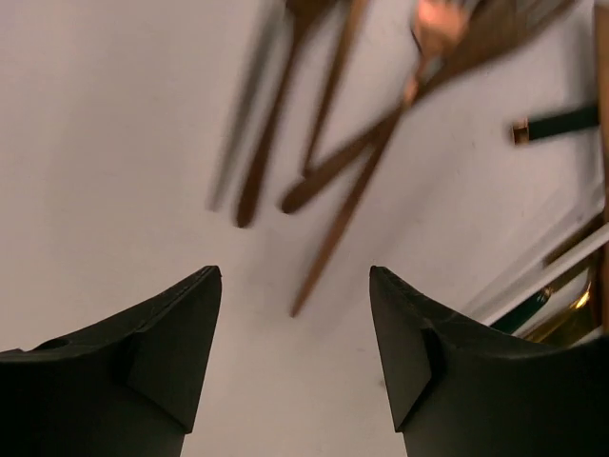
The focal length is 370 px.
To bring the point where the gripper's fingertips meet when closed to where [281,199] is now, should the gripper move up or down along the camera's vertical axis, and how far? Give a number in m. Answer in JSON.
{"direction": "up", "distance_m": 0.035}

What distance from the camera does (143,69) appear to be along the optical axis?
0.652 feet

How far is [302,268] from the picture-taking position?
0.222 metres

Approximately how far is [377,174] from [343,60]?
0.058 m

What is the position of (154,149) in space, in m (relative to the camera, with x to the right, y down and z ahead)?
(-0.088, -0.048, 0.214)

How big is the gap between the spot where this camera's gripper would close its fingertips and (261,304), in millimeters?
97

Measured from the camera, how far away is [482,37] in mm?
161

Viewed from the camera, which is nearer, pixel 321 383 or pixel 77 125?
pixel 77 125

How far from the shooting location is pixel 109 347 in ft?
0.236

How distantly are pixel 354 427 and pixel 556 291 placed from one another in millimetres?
160

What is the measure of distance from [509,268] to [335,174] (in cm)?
10.5

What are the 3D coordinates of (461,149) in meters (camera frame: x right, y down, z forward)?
(0.075, -0.041, 0.181)

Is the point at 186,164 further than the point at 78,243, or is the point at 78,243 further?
the point at 78,243

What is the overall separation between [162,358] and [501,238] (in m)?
0.172

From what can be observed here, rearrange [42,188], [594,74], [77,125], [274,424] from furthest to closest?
1. [274,424]
2. [42,188]
3. [77,125]
4. [594,74]

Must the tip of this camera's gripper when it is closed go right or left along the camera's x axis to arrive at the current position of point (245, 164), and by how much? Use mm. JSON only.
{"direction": "left", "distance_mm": 29}

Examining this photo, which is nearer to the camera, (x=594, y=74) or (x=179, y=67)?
(x=594, y=74)

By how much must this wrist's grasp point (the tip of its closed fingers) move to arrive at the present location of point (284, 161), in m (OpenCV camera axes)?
(-0.006, -0.055, 0.051)

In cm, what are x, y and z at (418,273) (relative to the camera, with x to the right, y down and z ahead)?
(6.2, 2.2, 20.9)

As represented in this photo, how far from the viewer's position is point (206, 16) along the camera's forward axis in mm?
183

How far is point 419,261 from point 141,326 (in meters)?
0.156

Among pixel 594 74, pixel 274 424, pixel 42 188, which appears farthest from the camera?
pixel 274 424

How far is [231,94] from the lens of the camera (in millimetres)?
194

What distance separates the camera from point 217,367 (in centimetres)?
26.7

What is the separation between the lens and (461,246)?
198 mm

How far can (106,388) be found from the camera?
0.068 metres

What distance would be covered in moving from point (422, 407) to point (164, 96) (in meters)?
0.194
